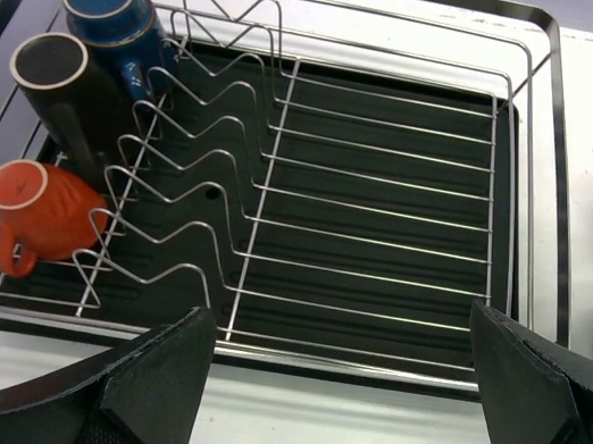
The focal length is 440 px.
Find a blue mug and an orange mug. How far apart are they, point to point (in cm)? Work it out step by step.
Blue mug: pixel (111, 25), depth: about 31.3 cm
Orange mug: pixel (49, 207), depth: about 28.9 cm
Offset across the image: about 13.6 cm
Depth offset = 31.3 - 28.9 = 2.4 cm
Straight-line distance = sqrt(offset across the image^2 + depth offset^2) = sqrt(13.6^2 + 2.4^2) = 13.8 cm
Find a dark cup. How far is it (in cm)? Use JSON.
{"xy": [59, 77], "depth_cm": 29.0}
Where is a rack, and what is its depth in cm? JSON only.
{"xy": [347, 367], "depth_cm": 30.2}
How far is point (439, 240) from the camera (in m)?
0.396
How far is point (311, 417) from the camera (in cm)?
36.1
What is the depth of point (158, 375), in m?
0.113
